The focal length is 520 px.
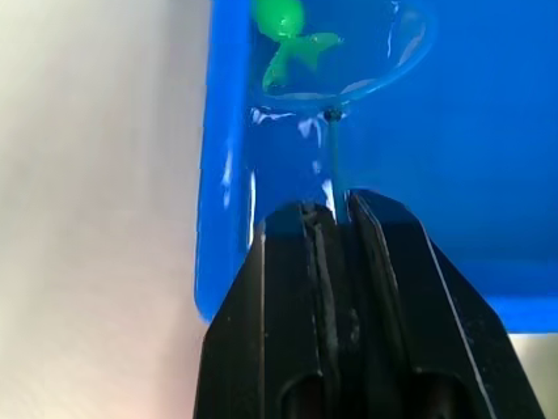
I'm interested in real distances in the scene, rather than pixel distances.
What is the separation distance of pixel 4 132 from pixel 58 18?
54mm

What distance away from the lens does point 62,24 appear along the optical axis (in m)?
0.221

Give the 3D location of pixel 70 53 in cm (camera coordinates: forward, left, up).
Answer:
(22.1, 9.0, 6.8)

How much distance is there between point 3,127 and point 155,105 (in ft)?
0.206

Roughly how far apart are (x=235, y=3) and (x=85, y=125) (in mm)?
114

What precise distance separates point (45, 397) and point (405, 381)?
7.92 inches

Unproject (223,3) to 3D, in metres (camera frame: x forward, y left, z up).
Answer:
(0.134, 0.015, 0.055)

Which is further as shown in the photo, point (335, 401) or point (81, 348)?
point (81, 348)

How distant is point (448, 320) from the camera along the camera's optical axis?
2.39 inches

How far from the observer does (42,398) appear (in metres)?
0.215

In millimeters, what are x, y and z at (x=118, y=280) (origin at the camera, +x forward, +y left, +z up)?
(222, 68, -30)

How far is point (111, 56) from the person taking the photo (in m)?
0.223

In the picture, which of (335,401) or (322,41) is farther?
(322,41)

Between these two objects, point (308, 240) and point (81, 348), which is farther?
point (81, 348)

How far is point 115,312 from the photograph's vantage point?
22.1cm

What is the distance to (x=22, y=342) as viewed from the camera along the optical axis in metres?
0.215

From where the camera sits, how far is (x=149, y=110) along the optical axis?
22.4 centimetres

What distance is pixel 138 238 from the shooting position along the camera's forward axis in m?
0.223

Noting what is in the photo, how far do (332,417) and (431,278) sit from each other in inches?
0.82

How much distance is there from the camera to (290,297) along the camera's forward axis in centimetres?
6.4
